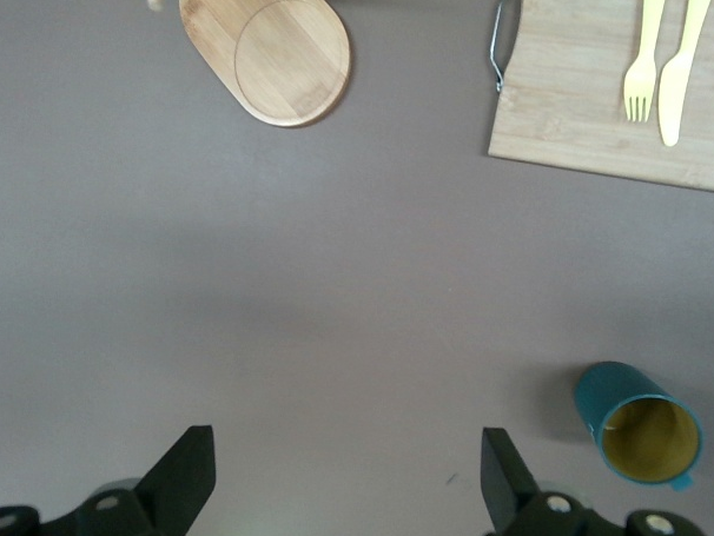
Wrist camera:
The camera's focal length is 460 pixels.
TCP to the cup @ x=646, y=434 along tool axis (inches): 11
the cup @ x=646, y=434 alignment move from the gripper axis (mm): right by 273 / down by 112
